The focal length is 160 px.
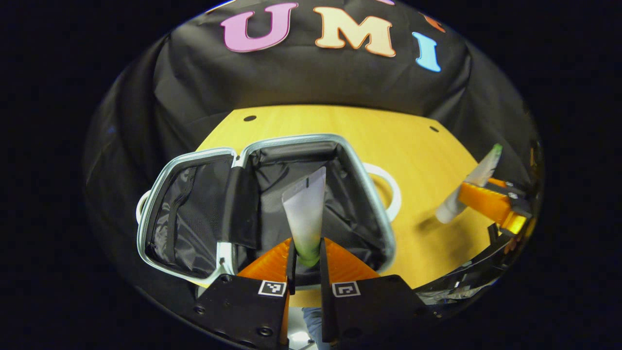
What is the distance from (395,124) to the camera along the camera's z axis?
1.785ft

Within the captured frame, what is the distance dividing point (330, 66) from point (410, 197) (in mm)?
588

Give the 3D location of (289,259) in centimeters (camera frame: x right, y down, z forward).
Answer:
(-1.6, 7.0, 10.2)

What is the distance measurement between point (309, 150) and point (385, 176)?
0.170 metres

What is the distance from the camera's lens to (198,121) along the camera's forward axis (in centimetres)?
59.8

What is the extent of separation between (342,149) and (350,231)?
0.185 metres

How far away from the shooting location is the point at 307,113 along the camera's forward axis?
57.4cm

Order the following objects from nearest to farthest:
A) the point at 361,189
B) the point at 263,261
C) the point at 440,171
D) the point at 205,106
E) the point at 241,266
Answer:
the point at 263,261 → the point at 241,266 → the point at 361,189 → the point at 440,171 → the point at 205,106

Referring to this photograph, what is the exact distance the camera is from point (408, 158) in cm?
39.5

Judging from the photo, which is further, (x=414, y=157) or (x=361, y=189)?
(x=414, y=157)

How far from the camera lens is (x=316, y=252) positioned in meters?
0.128

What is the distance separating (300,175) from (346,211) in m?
0.127

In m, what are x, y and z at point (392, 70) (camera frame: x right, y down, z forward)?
(0.357, -0.528, 0.446)

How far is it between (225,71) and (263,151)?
532 millimetres

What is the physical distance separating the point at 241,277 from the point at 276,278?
0.072ft

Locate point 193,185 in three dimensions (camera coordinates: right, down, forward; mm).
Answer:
(-264, 21, 278)

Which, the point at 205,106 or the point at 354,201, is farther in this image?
the point at 205,106

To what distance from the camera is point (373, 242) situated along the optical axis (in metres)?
0.196

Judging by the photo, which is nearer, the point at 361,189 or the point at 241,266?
the point at 241,266

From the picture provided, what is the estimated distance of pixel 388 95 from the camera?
0.558m

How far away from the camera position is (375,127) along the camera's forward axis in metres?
0.509

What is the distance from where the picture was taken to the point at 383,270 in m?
0.155

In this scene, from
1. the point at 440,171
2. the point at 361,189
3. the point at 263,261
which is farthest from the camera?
the point at 440,171
